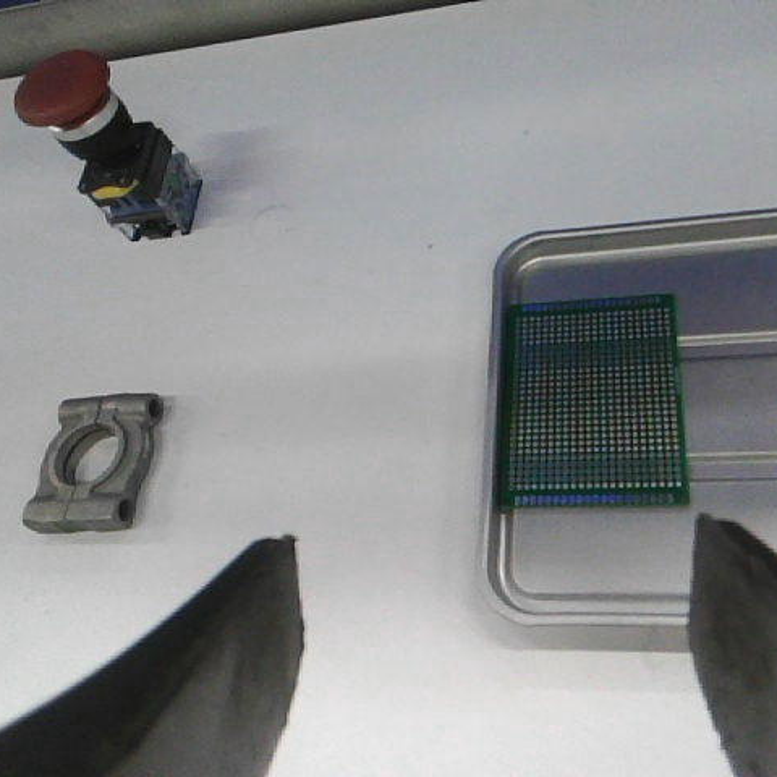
Query: teleop here, will the circuit board at pixel (x=596, y=405) fit between the pads at 4 cm open? Return a boolean.
Result: false
Query: Tell me the distance from the viewpoint to the circuit board at pixel (x=596, y=405).
Result: Roughly 27.1 cm from the viewpoint.
Query: how far between the push button at pixel (x=102, y=136) and the grey metal block at pixel (x=96, y=463)
Result: That's roughly 12.7 cm.
Query: Could you estimate how far the push button at pixel (x=102, y=136) is from the camera?
Result: 31.5 cm, roughly.
